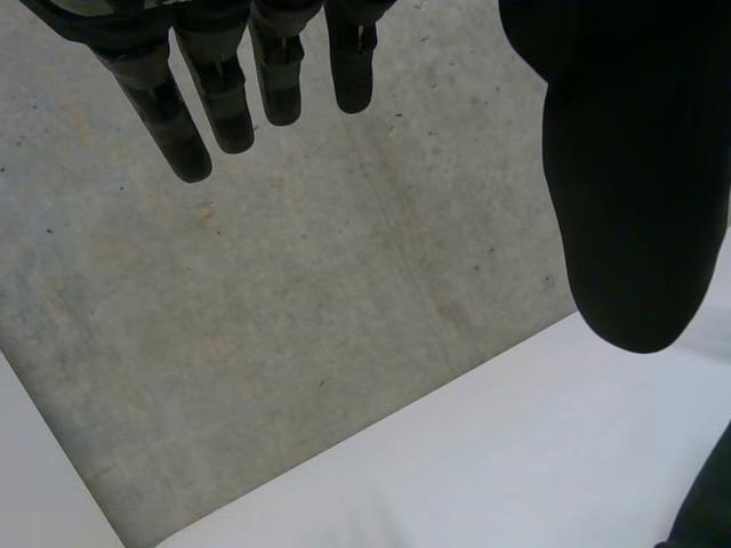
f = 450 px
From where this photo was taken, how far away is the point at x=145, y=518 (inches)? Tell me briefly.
25.8 inches, roughly.
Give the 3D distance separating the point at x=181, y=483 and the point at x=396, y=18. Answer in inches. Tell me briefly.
Around 30.4 inches, point to point.
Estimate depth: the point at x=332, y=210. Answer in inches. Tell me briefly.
Looks like 26.8 inches.
